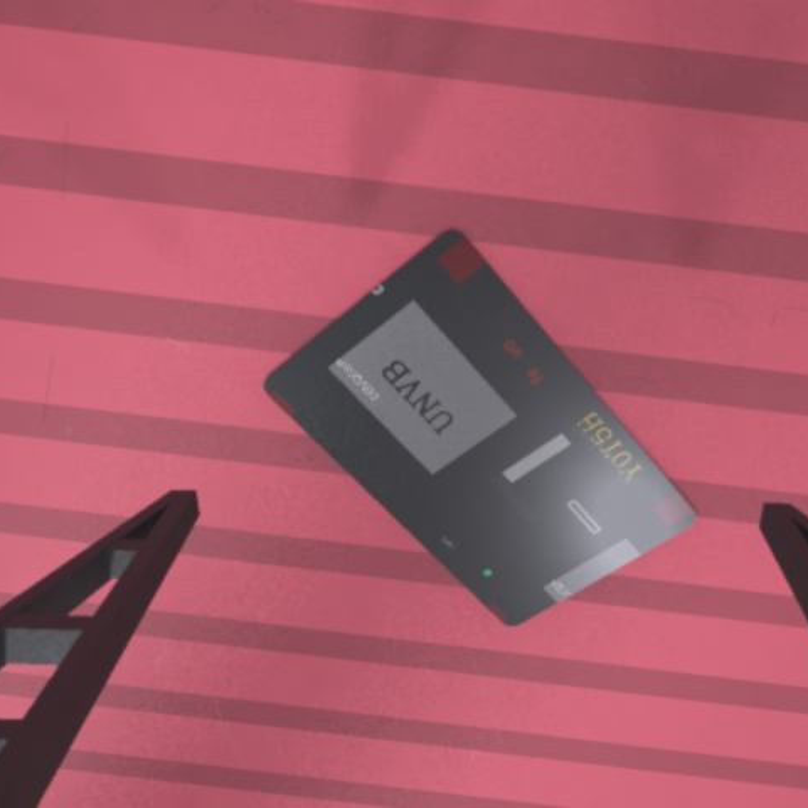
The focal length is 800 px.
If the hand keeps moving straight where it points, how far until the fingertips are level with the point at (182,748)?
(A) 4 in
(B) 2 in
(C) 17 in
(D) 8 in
(B) 2 in
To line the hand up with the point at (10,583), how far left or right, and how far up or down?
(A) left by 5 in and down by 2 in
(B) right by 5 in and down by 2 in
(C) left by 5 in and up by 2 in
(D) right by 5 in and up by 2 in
(A) left by 5 in and down by 2 in
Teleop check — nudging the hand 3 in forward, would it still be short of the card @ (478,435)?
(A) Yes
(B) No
(B) No
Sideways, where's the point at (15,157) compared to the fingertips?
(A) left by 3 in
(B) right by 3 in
(A) left by 3 in
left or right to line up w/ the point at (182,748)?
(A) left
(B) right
(A) left
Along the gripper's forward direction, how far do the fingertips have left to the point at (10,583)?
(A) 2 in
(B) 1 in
(A) 2 in
